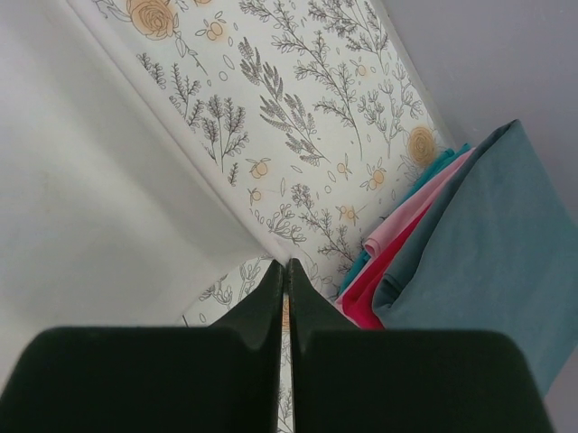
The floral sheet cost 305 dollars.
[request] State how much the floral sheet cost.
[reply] 305 dollars
[request] At what distance from the camera does the spot at pixel (554, 68) appear? [metres] Reply in plain English.
[reply] Maybe 0.283 metres.
[request] Please give distance of the spot at pixel (548, 272) from the white t-shirt seen at (90, 207). [metres] Reply in plain English.
[reply] Estimated: 0.351 metres.
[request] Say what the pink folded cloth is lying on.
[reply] The pink folded cloth is on a white surface with a floral and leaf pattern.
[request] i need the depth for the spot at pixel (525, 317)
[metres] Reply in plain English.
[reply] The depth is 0.278 metres.
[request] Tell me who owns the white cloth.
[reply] Can't tell from the photo
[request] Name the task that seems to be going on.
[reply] Folding laundry
[request] What's the camera depth reading for the teal shirt seen at (488, 244)? [metres] Reply in plain English.
[reply] Its depth is about 0.258 metres.
